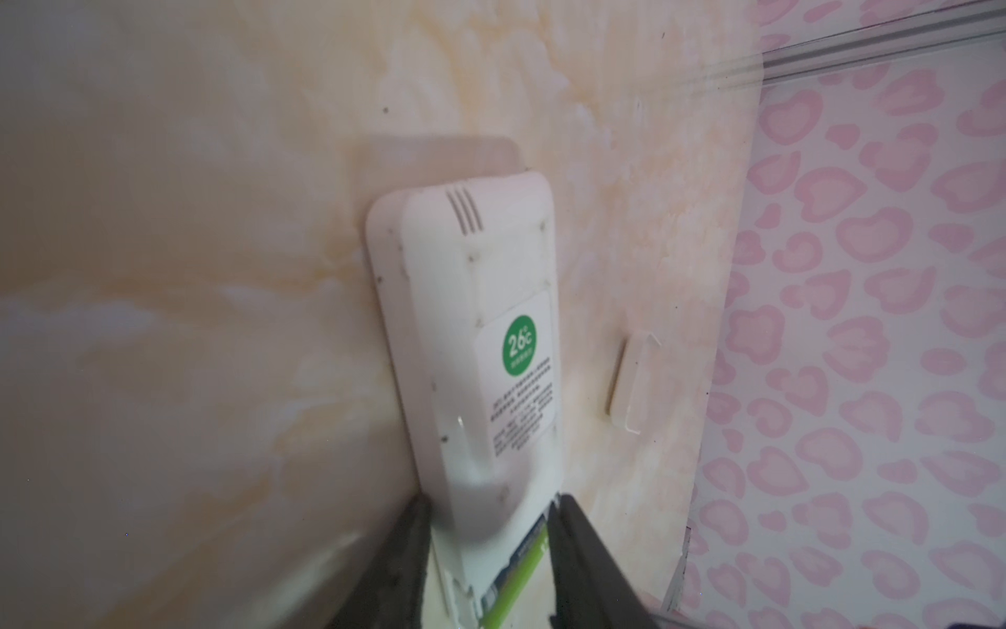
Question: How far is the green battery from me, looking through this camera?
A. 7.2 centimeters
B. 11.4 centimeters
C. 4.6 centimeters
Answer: B.

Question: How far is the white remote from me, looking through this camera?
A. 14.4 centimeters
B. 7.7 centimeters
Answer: B.

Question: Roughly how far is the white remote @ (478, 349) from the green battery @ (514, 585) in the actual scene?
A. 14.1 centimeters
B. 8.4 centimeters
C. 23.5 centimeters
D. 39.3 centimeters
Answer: B.

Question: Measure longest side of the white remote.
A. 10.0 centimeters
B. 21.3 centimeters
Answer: A.

